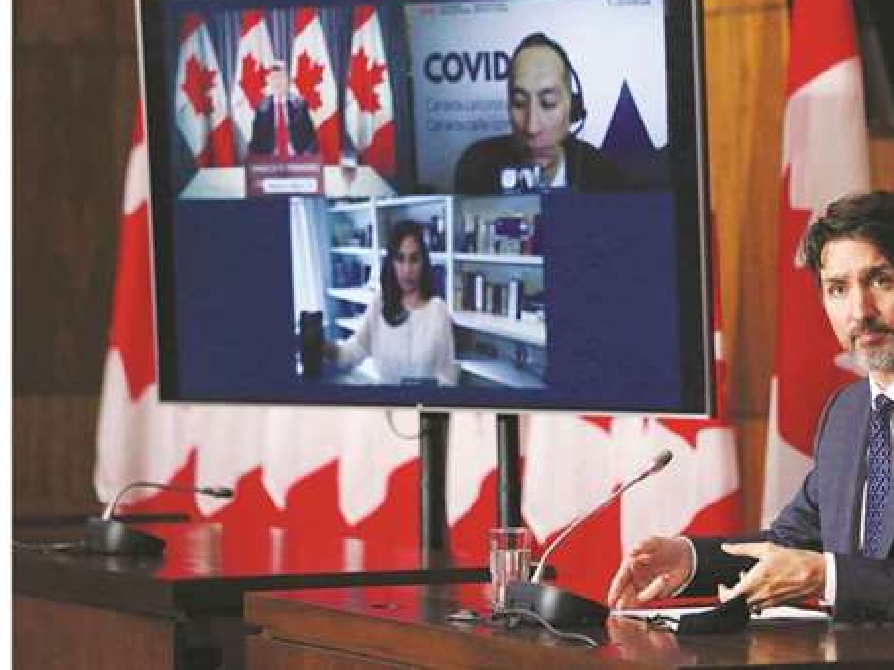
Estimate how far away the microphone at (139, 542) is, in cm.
728.7
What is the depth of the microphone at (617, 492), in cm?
477.1
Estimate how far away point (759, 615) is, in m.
4.863
